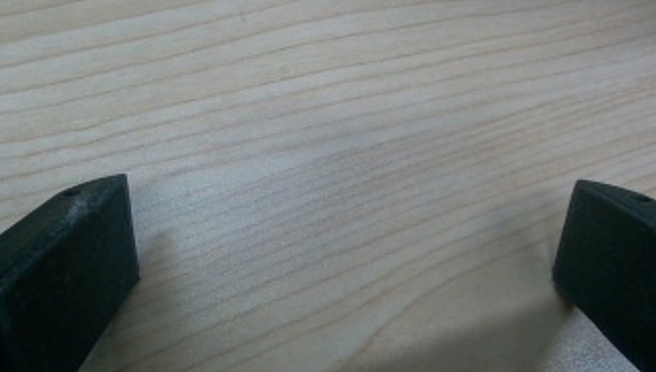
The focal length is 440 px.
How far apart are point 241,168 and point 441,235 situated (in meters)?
0.051

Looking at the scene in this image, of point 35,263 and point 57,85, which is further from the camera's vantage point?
point 57,85

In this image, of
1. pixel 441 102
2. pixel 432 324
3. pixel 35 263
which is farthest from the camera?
pixel 441 102

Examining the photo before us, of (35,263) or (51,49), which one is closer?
(35,263)

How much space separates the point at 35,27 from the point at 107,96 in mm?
36

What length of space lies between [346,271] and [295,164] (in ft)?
0.096

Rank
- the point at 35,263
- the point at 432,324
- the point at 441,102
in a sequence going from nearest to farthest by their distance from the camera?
1. the point at 35,263
2. the point at 432,324
3. the point at 441,102

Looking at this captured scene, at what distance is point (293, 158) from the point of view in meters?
0.111

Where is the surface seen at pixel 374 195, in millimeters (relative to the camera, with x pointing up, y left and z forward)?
(-2, -11, 108)

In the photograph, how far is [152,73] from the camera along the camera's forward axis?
11.9cm

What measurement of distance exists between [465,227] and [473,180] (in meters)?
0.013

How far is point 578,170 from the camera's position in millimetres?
113

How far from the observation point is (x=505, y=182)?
11.1 cm

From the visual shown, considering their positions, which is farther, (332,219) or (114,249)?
(332,219)

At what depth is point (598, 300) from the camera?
8.1 cm

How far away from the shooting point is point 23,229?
65mm

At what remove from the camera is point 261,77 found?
0.394ft

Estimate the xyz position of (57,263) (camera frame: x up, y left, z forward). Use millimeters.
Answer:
(-12, 40, 63)

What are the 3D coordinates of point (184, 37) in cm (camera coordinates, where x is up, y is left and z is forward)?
(4.3, 4.2, 12.5)

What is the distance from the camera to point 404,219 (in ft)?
0.346

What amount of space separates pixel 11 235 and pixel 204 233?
4.3 cm

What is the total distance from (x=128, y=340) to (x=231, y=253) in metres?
0.028

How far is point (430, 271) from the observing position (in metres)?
0.101
